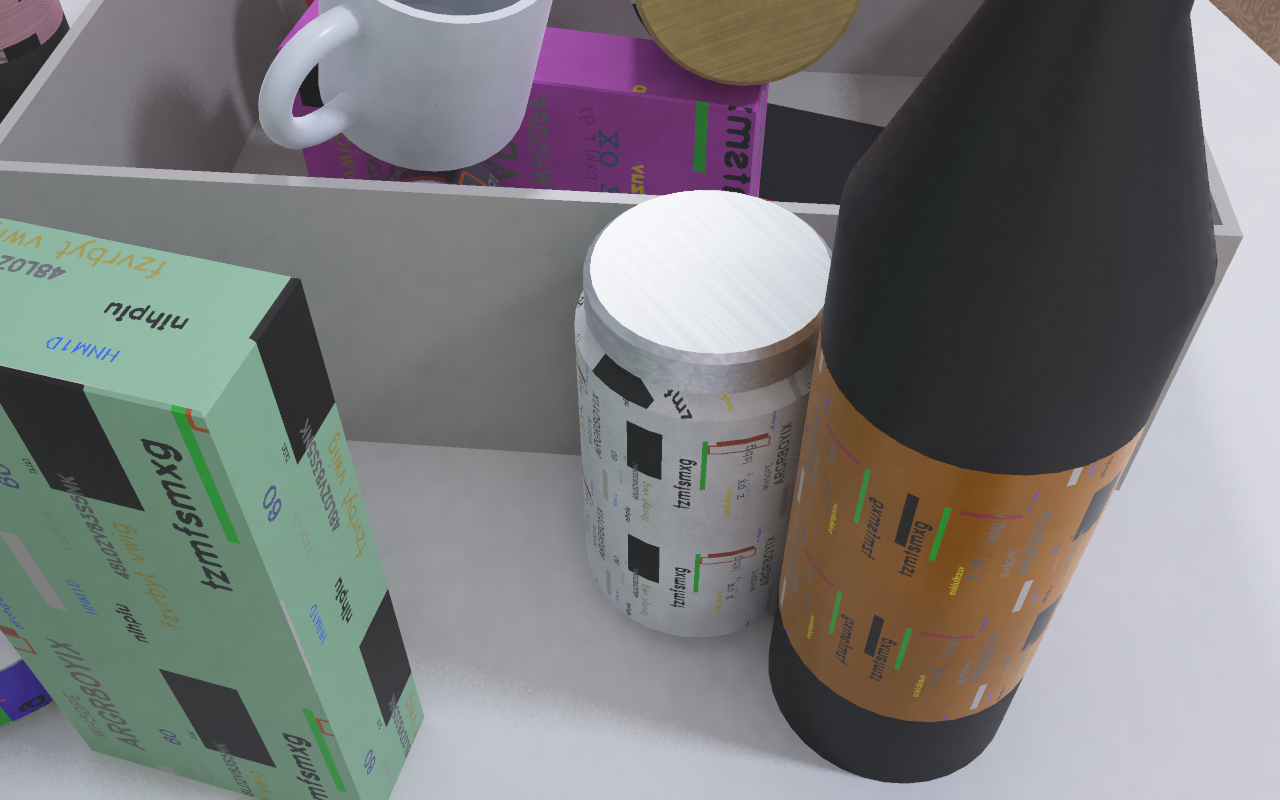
**Which of the jar at (695, 403) and the mug at (410, 78) is the camera farther from?**
mug

**Give the depth of the spot at pixel (455, 429) relative to the camera. (in millimetres) Just the number.**
442

**Range to the spot at pixel (888, 559)? (in millimetres) Just the number.**
285

**Checking: how far is the spot at pixel (798, 672) from my camera right now? (in millimetres) Just the number.**
352

**How far does the camera sit from the spot at pixel (356, 77)? (in millimetres) Just the number.**
389

**how far behind the spot at pixel (1026, 550), depth-wise, is the spot at pixel (221, 66)? (in millimetres) Just the number.**
264

